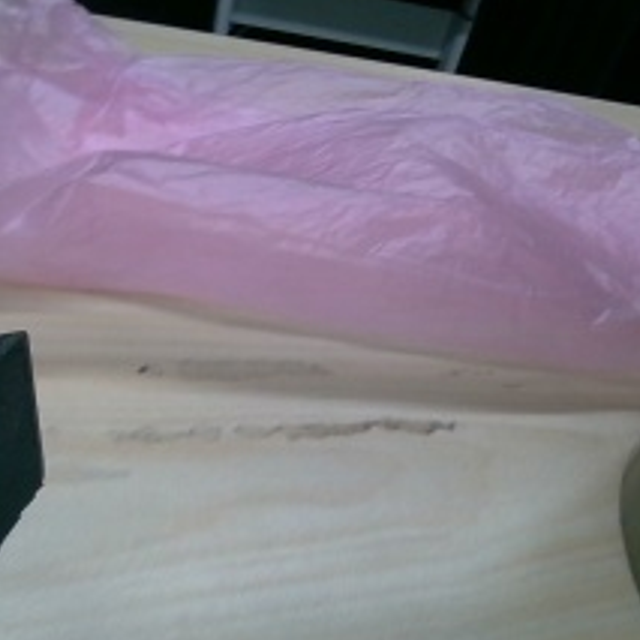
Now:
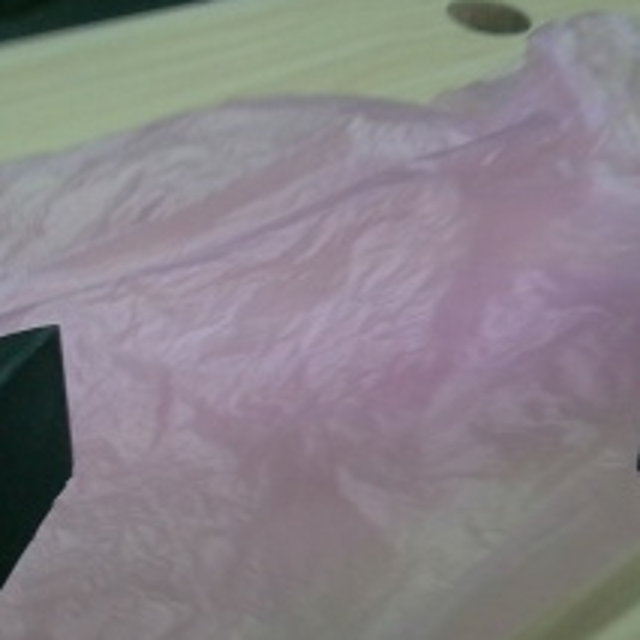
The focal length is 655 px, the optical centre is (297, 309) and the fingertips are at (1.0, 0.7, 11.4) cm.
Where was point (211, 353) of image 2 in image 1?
[535, 180]
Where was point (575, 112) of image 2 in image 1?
out of view
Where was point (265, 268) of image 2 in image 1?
[574, 156]
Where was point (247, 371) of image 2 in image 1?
[550, 197]
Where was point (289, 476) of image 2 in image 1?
[554, 251]
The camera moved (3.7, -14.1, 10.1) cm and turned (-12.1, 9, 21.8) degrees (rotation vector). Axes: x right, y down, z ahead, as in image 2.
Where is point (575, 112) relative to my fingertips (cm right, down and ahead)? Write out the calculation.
In image 1: out of view, so can't triangulate
Depth ≈ 31.4 cm
Right of the camera = (x - centre x) * depth / focal length = (575 - 297) * 31.4 / 655 = 13.3 cm
Down from the camera = (y - centre y) * depth / focal length = (112 - 309) * 31.4 / 655 = -9.4 cm
Offset = (right, down, depth) - fingertips = (13.3, -9.4, 31.4) - (1.0, 0.7, 11.4) = (12.3, -10.1, 20.0) cm
Would the fingertips close on that exact spot? no
